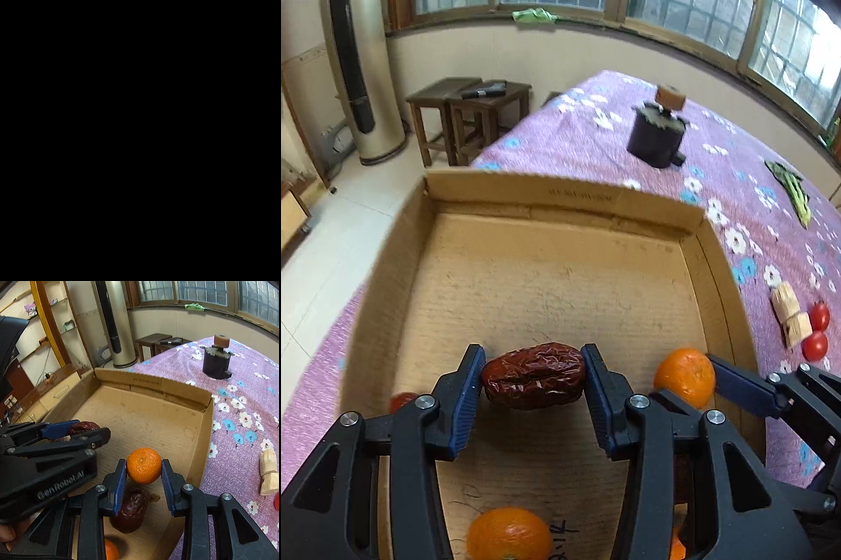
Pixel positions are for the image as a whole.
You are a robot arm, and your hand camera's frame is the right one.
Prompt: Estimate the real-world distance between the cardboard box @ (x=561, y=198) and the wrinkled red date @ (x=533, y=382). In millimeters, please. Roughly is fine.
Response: 117 millimetres

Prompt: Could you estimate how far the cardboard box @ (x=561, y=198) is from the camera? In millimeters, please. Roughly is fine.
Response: 168 millimetres

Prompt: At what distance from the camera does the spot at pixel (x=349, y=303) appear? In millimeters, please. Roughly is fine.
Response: 135 millimetres

